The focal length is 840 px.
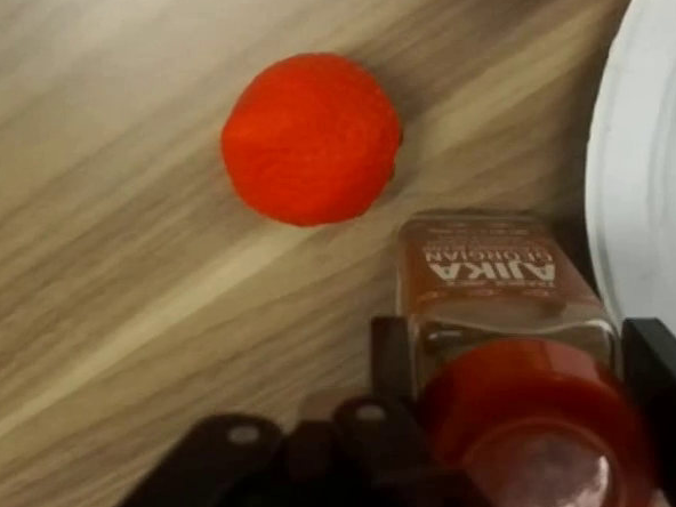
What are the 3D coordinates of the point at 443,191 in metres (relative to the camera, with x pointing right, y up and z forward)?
(0.031, 0.018, 0.242)

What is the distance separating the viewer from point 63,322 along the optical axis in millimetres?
264

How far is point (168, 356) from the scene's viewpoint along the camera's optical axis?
265 millimetres

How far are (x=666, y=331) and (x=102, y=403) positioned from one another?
0.18 metres

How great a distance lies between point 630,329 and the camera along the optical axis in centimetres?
16.0

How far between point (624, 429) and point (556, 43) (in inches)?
4.82

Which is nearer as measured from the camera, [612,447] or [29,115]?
[612,447]

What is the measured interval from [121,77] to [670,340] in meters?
0.16

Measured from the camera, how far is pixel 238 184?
0.21 metres

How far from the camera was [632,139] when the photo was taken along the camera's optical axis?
212mm

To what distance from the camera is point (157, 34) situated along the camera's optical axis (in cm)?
23.4

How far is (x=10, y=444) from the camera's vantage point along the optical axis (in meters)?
0.28

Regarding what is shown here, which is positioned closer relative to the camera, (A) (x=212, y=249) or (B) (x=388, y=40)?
(B) (x=388, y=40)

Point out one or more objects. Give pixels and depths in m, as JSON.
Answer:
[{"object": "red-capped bottle", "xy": [509, 330], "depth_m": 0.158}]

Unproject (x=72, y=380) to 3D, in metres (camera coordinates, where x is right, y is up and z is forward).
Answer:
(-0.085, -0.041, 0.270)

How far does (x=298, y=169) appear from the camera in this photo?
19.9cm

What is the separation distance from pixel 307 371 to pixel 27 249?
0.304 feet

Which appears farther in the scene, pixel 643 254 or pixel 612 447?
pixel 643 254
